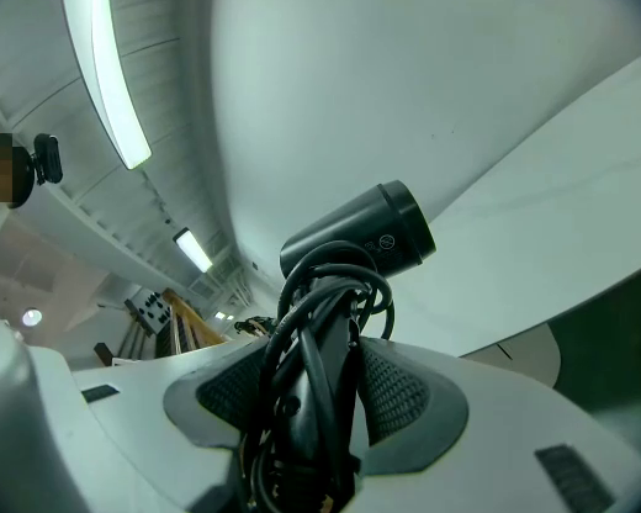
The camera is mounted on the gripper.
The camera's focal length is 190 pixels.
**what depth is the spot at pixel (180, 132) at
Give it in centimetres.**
115.8 cm.

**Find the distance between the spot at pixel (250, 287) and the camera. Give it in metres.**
4.849 m.

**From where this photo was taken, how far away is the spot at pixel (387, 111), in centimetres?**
54.0 cm.

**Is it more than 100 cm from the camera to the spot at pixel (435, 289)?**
No.

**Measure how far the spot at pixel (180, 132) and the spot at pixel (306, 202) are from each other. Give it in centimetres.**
129.4 cm.

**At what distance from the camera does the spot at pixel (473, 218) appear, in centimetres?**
44.8 cm.

